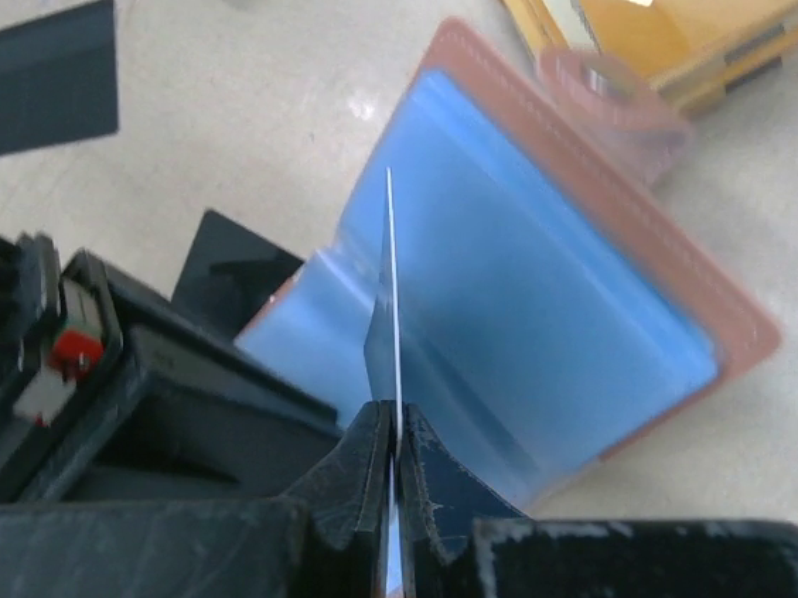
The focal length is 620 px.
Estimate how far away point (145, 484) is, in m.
0.140
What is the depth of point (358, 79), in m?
0.198
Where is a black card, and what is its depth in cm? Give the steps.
Location: (44, 64)
Edges: (32, 20), (55, 144)
Span in the image = sqrt((55 - 32)**2 + (144 - 20)**2) = 126 px
Actual span ~ 5.4 cm
Distance from the camera = focal length * actual span / span in the image = 620 * 5.4 / 126 = 26.6 cm
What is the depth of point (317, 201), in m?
0.204
